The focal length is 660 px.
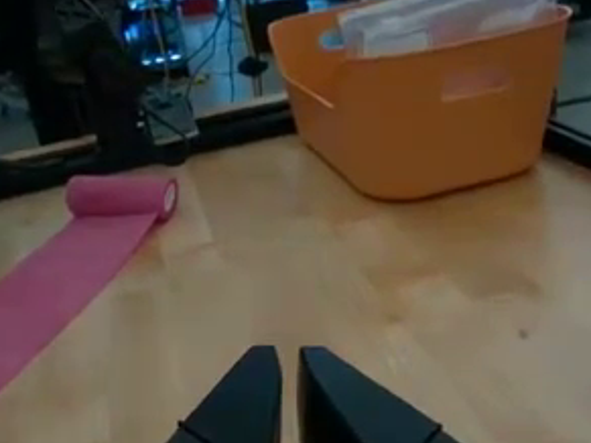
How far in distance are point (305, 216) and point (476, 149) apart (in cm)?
13.8

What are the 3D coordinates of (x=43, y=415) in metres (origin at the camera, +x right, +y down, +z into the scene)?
(-0.140, 0.108, 0.346)

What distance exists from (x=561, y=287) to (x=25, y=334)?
1.107 feet

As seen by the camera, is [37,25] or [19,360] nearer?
[19,360]

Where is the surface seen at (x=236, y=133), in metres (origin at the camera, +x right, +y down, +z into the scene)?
(-0.067, -0.097, 0.730)

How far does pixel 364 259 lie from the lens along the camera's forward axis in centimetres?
46.0

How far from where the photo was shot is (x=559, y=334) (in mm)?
358

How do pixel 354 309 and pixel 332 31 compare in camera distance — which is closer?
pixel 354 309

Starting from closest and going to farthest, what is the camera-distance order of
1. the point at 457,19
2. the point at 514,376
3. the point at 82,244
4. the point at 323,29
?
the point at 514,376 < the point at 457,19 < the point at 82,244 < the point at 323,29

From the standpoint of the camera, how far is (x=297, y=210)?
544 mm

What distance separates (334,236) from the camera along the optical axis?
0.495 meters

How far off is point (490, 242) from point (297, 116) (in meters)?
0.275

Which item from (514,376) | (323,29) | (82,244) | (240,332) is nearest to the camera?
(514,376)

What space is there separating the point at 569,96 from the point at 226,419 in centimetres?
351.2

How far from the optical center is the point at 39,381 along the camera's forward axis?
0.376m

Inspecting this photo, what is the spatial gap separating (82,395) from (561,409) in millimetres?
246

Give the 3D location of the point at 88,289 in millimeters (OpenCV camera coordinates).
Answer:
(-153, 50, 468)

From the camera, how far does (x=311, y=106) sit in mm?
594

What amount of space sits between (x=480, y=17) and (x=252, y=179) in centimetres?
23.7

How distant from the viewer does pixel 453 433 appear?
301mm

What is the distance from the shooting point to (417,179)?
0.520 metres

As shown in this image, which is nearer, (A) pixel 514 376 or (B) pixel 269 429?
(B) pixel 269 429

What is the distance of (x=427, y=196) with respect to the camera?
20.98 inches
